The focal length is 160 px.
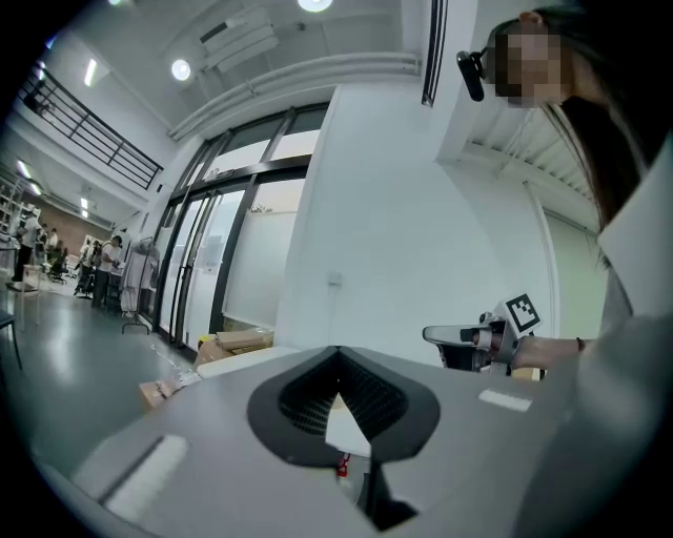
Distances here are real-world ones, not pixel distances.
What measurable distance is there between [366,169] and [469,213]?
911 mm

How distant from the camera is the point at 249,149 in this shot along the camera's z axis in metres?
2.361

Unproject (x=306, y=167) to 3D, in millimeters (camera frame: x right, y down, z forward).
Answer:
(-334, -1205, 1720)

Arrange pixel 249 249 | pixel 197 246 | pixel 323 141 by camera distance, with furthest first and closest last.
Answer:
pixel 197 246, pixel 249 249, pixel 323 141

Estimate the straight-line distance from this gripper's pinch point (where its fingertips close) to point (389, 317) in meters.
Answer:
0.913

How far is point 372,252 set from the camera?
3.429 feet

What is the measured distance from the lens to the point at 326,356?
93mm

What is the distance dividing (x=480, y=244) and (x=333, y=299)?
1115 millimetres

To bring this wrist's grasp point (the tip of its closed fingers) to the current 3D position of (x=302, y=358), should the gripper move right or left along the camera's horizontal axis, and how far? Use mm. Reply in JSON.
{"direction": "left", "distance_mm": 27}

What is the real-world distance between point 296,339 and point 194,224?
8.470 feet

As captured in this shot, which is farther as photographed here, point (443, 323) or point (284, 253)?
point (284, 253)

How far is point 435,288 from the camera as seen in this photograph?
89.7cm

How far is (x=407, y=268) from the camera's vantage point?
0.970m

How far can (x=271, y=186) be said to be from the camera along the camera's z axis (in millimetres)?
1941

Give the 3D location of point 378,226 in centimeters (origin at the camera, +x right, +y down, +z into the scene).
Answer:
(31.0, -28.9, 108.3)

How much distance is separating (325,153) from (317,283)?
4.223 ft

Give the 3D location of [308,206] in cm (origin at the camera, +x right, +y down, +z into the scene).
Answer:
(-20.8, -49.5, 123.8)

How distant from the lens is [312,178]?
1.311m

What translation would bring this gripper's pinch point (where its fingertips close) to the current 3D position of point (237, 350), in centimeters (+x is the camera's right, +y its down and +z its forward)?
(-55.9, 42.2, 64.8)

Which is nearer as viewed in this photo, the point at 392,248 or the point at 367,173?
the point at 392,248

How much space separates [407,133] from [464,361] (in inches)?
76.89

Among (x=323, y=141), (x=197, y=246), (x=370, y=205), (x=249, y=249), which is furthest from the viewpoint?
(x=197, y=246)

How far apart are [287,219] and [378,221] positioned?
3.503ft

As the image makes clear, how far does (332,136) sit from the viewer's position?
1458 mm

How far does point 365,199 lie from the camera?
116.1cm

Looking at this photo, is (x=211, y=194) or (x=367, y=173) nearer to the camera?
(x=367, y=173)

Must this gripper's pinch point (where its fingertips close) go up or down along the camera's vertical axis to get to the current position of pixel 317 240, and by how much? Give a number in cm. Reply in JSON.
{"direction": "up", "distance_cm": 25.3}
